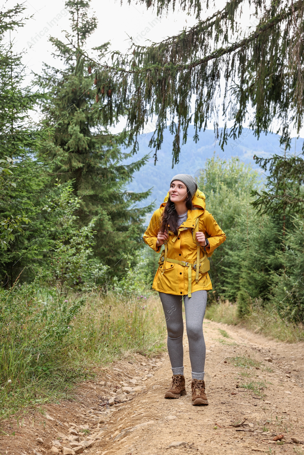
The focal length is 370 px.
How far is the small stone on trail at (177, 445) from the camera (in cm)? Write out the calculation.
Endpoints: (168, 445), (186, 443)
Real size ≈ 11.6 cm
Size in the image = √((186 - 168)² + (445 - 443)²) = 18 px
Depth = focal length · real size / size in the image = 370 · 11.6 / 18 = 238.4 cm
